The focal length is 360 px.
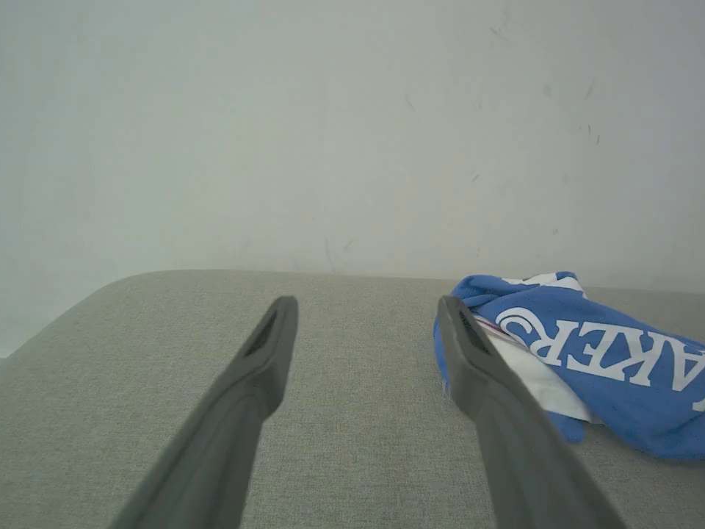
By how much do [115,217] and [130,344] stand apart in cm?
39.0

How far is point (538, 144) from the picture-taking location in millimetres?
547

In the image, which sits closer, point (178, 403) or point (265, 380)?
point (265, 380)

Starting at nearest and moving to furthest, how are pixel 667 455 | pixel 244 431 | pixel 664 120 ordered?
pixel 244 431 → pixel 667 455 → pixel 664 120

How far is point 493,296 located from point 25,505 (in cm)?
35.0

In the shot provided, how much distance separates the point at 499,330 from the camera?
0.936 ft

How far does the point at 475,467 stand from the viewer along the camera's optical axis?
234 millimetres

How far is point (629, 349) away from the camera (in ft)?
0.767

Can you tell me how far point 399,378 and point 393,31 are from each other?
46.3cm

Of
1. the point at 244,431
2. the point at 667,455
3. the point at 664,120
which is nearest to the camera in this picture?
the point at 244,431

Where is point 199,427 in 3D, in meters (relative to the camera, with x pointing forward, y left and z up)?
(0.065, 0.026, -0.028)

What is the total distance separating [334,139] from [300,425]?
433 millimetres

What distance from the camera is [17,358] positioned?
361 millimetres

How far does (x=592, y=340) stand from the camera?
244mm

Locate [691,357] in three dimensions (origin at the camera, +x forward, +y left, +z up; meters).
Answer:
(0.221, -0.225, -0.062)

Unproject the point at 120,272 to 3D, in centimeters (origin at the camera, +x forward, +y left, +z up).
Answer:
(70.7, 43.2, -1.6)

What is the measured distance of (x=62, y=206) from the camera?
653 millimetres

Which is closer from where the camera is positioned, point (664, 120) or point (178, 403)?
point (178, 403)

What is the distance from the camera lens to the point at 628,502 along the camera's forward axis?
0.692 feet

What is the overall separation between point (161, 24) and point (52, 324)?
0.419m

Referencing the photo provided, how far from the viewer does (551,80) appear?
1.656 feet

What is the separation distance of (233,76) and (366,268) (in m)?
0.371

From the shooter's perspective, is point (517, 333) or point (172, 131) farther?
point (172, 131)
